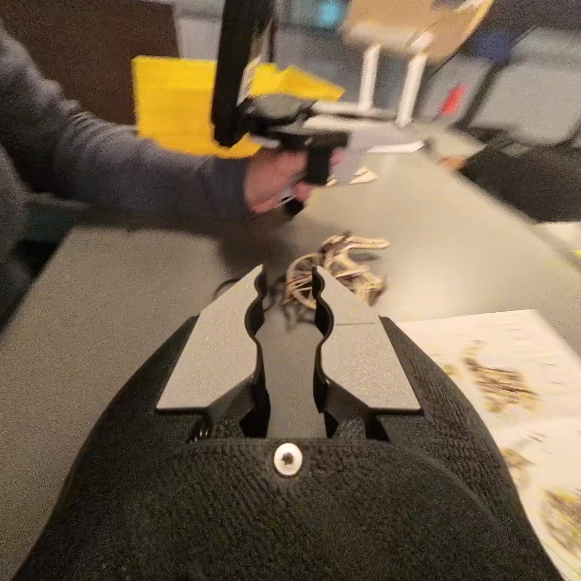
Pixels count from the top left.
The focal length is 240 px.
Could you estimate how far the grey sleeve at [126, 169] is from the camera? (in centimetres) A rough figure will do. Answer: 27 cm.
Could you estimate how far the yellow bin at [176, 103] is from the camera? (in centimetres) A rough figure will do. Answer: 30 cm.
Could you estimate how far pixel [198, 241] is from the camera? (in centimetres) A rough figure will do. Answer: 27 cm.
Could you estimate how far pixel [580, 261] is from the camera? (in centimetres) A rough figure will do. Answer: 30 cm.
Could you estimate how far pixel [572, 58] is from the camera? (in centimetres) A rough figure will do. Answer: 251 cm.
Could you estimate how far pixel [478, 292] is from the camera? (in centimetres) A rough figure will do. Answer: 25 cm.
